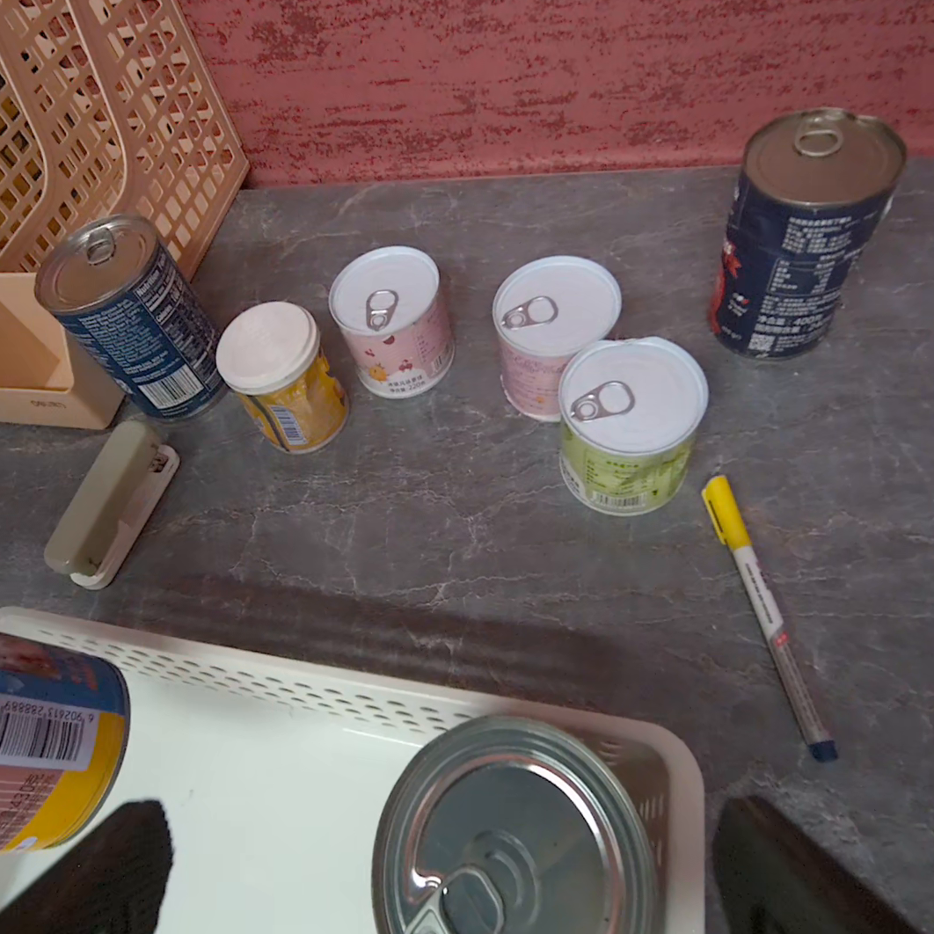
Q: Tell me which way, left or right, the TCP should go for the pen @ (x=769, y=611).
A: right
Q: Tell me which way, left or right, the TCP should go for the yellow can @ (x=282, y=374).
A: left
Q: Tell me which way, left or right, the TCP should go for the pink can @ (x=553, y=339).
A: right
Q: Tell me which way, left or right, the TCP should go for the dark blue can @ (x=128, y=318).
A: left
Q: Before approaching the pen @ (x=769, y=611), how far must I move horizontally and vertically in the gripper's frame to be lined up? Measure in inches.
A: right: 7 and down: 4
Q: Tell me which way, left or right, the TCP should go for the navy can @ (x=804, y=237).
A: right
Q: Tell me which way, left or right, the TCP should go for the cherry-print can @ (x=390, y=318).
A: left
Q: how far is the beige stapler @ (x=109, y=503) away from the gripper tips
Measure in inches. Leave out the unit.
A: 14
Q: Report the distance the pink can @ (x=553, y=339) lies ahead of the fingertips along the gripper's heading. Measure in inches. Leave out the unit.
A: 11
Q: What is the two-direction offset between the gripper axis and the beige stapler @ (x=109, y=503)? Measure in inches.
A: left: 8 and down: 3
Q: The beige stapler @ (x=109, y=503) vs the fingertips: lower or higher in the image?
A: higher
